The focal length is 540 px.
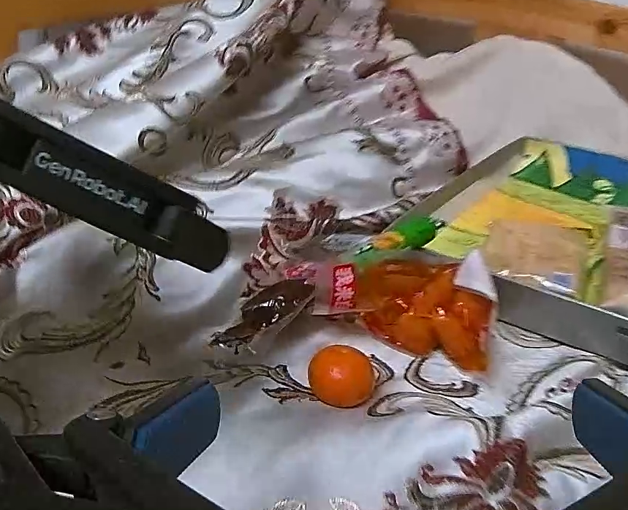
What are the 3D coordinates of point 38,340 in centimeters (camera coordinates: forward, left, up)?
(26.9, 15.2, -4.6)

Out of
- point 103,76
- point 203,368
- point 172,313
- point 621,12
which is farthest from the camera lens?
point 621,12

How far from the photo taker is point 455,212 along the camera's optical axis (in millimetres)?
450

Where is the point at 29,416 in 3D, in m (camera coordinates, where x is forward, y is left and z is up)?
(0.231, 0.140, -0.076)

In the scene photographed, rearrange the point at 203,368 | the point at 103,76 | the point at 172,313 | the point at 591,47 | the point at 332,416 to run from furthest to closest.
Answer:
the point at 591,47 → the point at 103,76 → the point at 172,313 → the point at 203,368 → the point at 332,416

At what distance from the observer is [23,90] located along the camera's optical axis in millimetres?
426

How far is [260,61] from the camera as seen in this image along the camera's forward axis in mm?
515

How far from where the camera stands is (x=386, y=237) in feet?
1.128

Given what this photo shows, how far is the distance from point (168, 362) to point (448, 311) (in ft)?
0.529

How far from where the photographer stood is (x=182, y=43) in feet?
1.689

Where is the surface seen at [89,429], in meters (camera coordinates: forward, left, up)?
(0.086, 0.039, -0.029)

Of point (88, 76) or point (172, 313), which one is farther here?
point (88, 76)

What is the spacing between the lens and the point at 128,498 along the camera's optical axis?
0.067 m

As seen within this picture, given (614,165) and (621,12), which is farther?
(621,12)

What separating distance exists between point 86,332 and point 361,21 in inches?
20.33

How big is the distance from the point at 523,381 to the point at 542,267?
0.291 feet

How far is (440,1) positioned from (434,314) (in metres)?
0.532

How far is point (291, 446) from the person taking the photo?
23.7 centimetres

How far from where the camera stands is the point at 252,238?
35.8 cm

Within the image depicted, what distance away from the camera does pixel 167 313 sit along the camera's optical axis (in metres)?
0.310

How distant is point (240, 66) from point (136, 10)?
0.717ft

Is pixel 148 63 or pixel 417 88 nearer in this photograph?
pixel 148 63

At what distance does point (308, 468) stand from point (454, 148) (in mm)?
383
